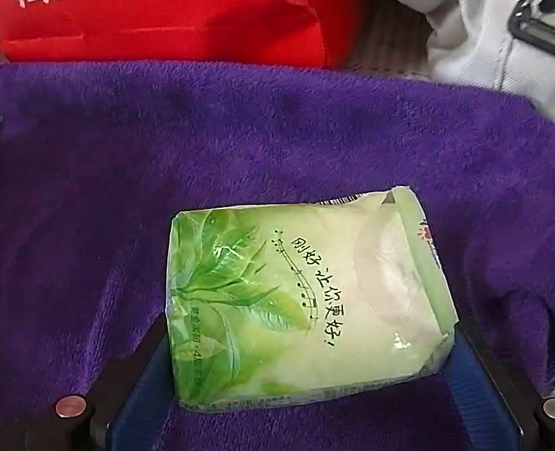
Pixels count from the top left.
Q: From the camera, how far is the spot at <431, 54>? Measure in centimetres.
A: 17.5cm
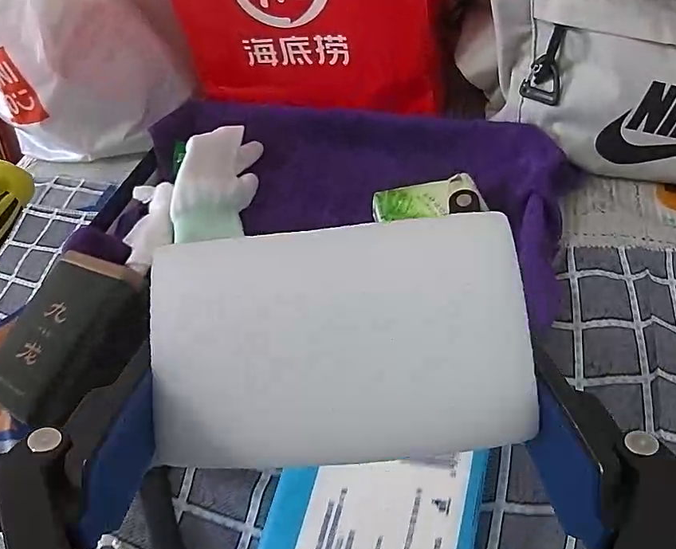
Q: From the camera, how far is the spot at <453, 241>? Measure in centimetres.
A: 10.4cm
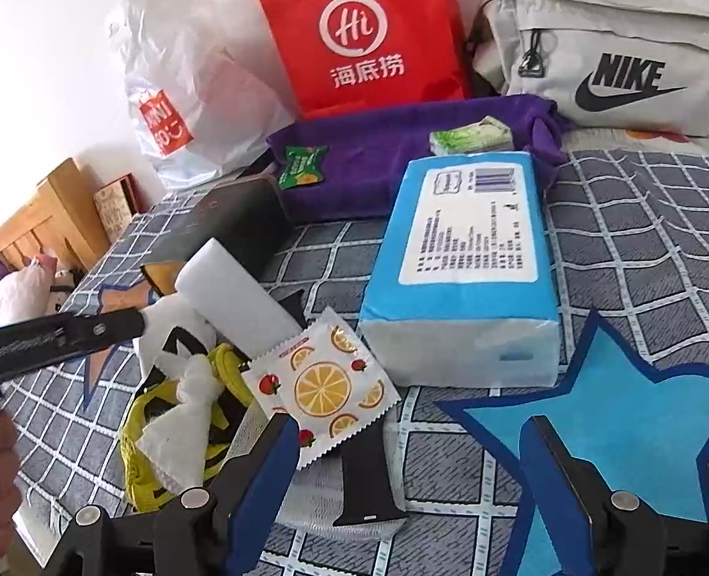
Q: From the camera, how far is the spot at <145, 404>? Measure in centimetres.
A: 20.6cm
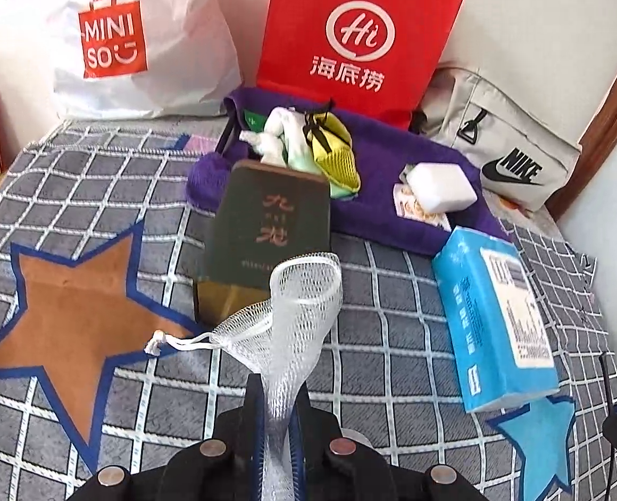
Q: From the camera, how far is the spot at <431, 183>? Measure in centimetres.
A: 32.7cm
